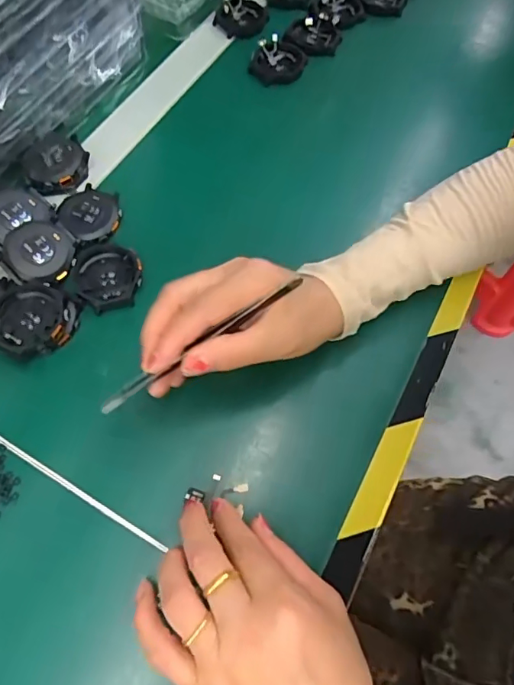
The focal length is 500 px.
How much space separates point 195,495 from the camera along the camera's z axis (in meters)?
0.301

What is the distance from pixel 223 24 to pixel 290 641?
0.532 meters

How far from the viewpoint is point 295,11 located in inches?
20.44

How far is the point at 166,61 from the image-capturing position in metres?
0.531

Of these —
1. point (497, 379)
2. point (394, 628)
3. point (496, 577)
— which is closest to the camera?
point (496, 577)

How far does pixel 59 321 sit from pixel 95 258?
6.2 cm

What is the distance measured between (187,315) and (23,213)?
0.630 ft

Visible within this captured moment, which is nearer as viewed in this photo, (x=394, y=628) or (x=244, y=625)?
(x=244, y=625)

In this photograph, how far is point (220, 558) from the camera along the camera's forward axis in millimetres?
252

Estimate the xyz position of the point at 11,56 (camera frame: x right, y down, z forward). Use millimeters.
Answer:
(-186, -217, 355)

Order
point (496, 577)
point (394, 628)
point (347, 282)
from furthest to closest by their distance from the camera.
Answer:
point (394, 628), point (496, 577), point (347, 282)

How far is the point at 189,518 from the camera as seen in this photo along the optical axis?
0.274 m

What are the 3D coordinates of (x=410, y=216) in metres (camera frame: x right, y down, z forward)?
(0.105, -0.087, 0.342)

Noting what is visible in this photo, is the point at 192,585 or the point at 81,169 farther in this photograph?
the point at 81,169

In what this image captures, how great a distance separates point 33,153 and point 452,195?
32.7 centimetres

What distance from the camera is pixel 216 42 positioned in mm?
502

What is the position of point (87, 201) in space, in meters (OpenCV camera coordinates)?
(-0.134, -0.111, 0.380)

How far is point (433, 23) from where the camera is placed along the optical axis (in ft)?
2.388

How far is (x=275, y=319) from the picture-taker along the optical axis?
28.2 centimetres

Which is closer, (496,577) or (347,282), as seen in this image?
(347,282)

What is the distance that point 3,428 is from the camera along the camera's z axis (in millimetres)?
315

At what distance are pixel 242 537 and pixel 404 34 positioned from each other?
0.773 meters

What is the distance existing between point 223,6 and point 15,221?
1.101 feet
